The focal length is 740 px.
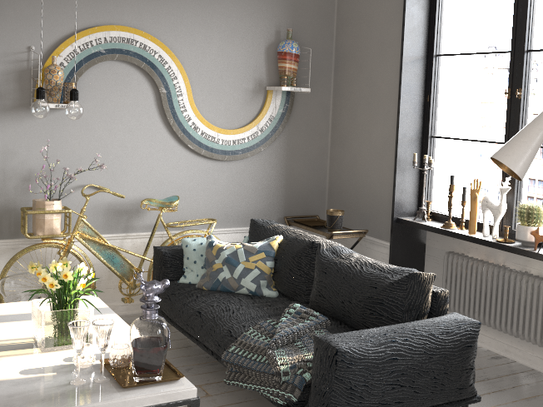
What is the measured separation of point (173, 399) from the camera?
2790mm

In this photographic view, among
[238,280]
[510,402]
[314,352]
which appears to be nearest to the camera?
[314,352]

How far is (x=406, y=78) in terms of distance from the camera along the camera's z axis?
5203 mm

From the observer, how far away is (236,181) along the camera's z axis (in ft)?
19.0

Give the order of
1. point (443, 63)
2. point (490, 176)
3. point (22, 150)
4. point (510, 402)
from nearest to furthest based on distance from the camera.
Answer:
1. point (510, 402)
2. point (22, 150)
3. point (443, 63)
4. point (490, 176)

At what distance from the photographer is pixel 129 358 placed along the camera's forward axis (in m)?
2.99

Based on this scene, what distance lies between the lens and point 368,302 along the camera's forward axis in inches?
146

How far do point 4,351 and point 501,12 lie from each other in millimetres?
46716

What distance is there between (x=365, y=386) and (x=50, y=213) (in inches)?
103

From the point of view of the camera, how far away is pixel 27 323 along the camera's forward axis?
11.6ft

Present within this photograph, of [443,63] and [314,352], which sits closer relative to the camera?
[314,352]

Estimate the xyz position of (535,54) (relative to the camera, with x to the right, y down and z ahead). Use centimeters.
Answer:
(1588, -895, 4295)

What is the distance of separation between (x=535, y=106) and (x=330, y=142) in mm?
40414

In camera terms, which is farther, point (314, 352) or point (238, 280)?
point (238, 280)

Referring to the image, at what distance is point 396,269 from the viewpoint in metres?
3.76

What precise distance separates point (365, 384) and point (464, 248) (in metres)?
2.24

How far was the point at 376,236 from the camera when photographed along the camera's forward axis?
5583 millimetres

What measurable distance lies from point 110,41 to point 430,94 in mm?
2293

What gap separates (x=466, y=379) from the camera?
11.4 ft

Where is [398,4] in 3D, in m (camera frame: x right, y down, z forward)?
(0.92, -1.45, 5.25)

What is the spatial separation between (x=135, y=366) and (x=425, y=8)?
3504mm

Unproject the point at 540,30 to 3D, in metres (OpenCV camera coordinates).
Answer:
(16.02, -10.34, 42.58)

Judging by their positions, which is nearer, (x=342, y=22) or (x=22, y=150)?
(x=22, y=150)
